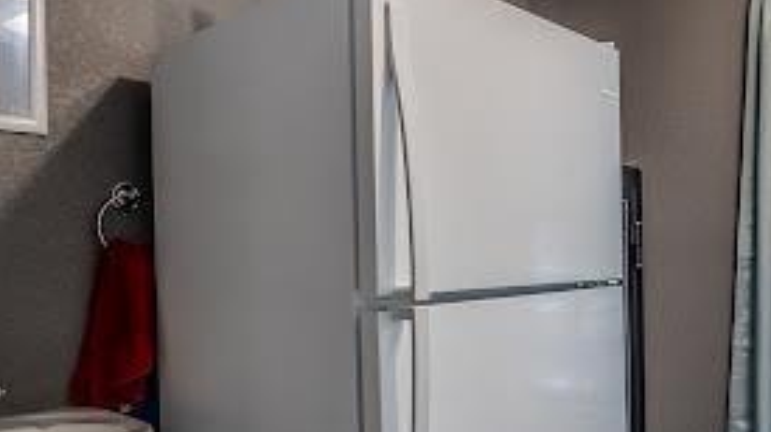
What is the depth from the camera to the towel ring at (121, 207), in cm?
173.9
